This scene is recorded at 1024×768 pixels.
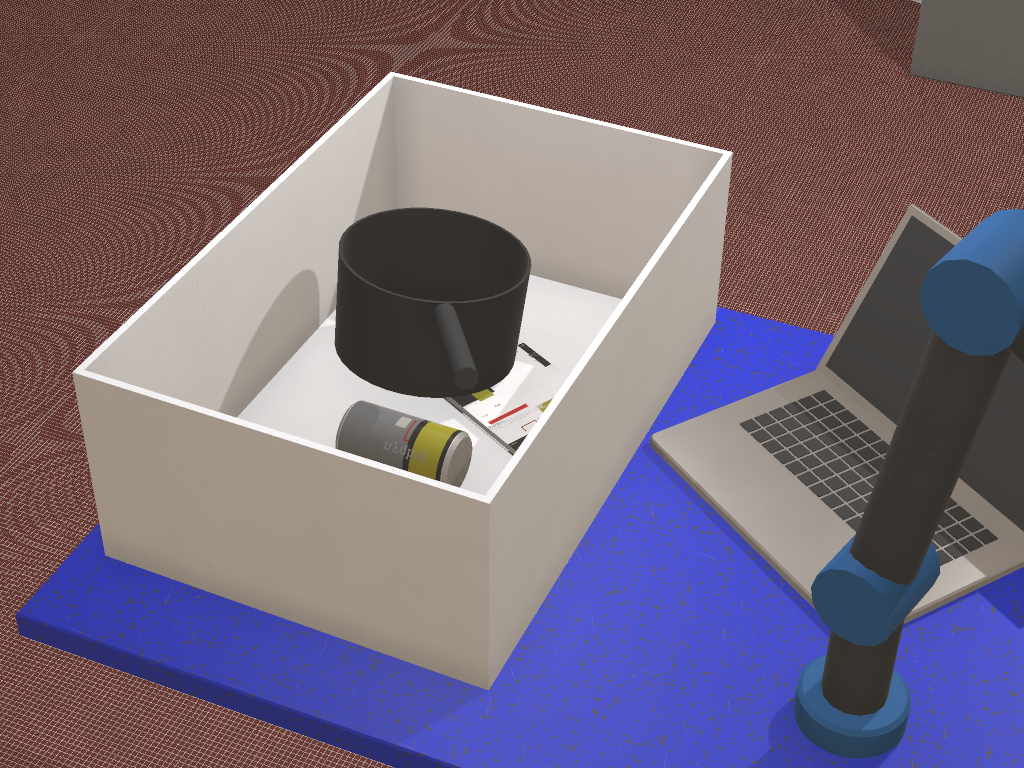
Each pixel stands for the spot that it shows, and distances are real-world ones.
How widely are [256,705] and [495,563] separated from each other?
10.19 inches

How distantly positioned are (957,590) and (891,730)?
209 millimetres

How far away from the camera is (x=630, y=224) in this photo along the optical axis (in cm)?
194.6

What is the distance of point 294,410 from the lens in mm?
1848

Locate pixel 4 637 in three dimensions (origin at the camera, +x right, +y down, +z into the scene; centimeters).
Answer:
(-72.4, 36.1, 253.1)

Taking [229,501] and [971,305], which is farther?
[229,501]

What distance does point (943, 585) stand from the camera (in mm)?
1645

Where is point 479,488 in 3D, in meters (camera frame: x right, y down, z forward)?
(-0.032, 0.103, 1.756)

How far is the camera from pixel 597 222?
1964mm

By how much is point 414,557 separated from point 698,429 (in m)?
0.436

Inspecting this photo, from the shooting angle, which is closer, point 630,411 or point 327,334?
point 630,411

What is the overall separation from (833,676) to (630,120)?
92.79 inches

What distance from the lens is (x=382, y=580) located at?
152.8 centimetres

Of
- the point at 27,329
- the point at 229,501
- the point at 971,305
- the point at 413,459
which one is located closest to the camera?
the point at 971,305

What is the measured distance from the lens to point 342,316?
182.9 cm

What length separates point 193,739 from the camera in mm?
2389

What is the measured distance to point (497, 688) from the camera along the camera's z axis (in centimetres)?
155.5
